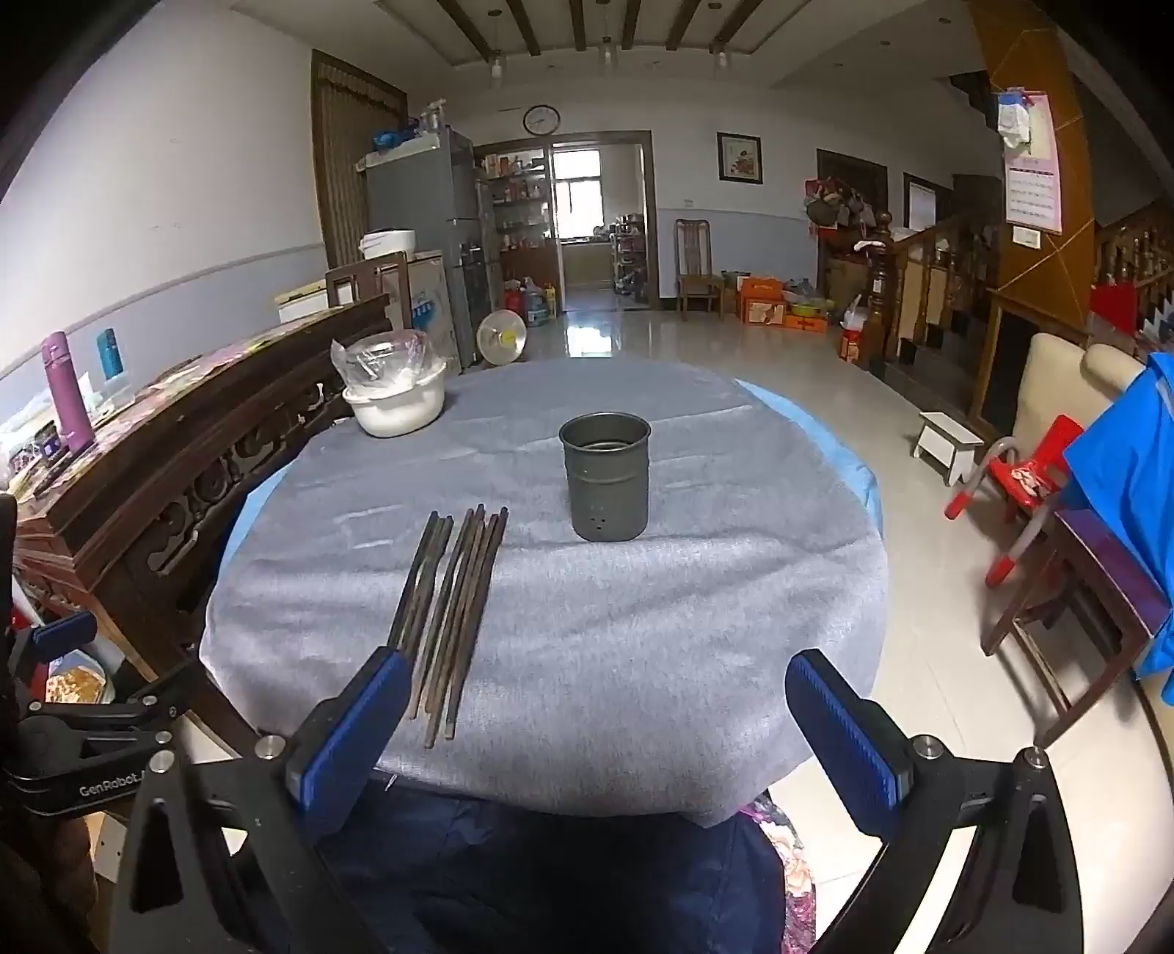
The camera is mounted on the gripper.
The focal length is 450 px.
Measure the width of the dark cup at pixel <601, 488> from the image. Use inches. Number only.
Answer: 3
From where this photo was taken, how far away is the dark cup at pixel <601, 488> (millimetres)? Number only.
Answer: 392
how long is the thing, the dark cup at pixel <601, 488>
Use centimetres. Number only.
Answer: 12
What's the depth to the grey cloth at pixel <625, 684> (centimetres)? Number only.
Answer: 30
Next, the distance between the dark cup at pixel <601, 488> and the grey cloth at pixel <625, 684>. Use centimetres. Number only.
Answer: 17
